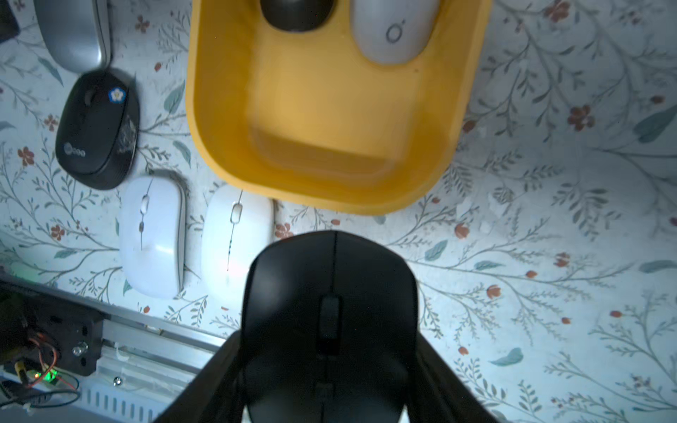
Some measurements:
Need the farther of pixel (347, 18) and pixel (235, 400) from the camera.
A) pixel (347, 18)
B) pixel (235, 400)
A
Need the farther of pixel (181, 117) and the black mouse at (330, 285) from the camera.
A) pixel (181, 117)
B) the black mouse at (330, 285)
A
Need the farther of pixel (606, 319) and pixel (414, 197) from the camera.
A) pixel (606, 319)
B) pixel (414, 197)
A
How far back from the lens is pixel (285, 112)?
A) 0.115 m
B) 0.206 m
B
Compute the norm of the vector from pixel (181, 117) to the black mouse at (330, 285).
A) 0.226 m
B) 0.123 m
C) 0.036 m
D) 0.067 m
A
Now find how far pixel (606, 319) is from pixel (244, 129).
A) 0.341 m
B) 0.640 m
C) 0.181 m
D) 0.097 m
A
